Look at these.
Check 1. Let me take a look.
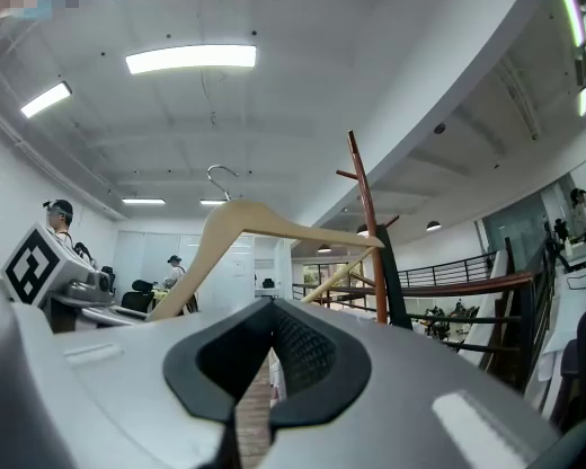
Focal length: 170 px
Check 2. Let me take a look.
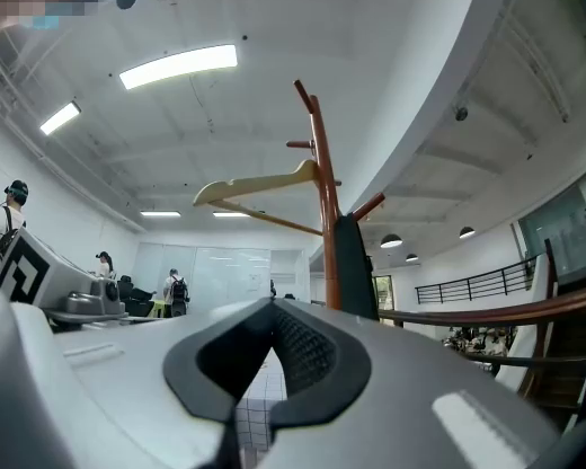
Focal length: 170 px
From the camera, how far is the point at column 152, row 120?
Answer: 2.0 m
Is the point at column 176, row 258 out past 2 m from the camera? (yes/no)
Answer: yes
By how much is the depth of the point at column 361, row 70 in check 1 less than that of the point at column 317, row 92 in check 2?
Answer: 0.4 m
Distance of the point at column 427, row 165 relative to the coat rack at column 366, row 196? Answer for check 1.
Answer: 4.6 m
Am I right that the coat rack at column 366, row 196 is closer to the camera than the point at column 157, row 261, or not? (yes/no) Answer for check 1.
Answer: yes
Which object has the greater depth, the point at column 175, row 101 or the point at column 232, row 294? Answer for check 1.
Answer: the point at column 232, row 294
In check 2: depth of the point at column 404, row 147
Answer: 1.1 m
